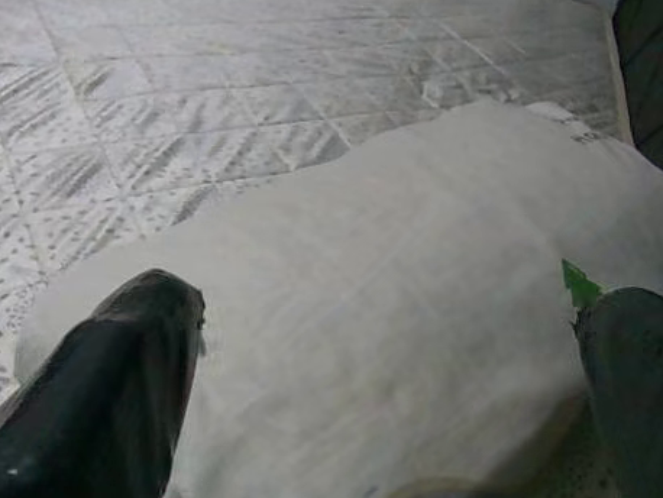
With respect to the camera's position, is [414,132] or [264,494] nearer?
[264,494]

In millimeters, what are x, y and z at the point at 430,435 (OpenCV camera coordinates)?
(54, 102, 315)

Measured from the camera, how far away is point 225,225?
1.381 ft

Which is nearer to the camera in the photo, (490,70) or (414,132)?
(414,132)

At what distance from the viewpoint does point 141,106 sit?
742mm

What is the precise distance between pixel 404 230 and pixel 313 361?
4.91 inches

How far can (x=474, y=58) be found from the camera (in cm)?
98.9

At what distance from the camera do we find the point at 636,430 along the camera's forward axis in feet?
0.27

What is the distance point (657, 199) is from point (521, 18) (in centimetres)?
76.7

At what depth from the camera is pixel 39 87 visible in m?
0.74

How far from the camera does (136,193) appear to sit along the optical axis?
2.053 feet

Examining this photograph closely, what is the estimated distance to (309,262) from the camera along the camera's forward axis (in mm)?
376

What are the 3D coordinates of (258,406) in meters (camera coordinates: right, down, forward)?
(-0.039, 0.083, 0.309)

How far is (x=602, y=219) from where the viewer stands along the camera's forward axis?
443 millimetres

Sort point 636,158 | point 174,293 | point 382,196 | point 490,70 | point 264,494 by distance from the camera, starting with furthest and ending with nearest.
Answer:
point 490,70 → point 636,158 → point 382,196 → point 264,494 → point 174,293

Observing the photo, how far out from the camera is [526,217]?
1.448 feet

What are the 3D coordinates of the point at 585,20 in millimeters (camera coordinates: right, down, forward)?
(506, -453, 1179)

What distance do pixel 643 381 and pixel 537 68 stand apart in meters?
1.02

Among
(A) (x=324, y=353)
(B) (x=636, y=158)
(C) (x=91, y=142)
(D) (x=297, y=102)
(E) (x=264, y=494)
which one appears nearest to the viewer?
(E) (x=264, y=494)

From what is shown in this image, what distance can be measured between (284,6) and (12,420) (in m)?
1.05

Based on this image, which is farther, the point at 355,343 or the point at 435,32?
the point at 435,32

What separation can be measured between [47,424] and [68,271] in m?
0.39

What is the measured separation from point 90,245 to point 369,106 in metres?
0.43
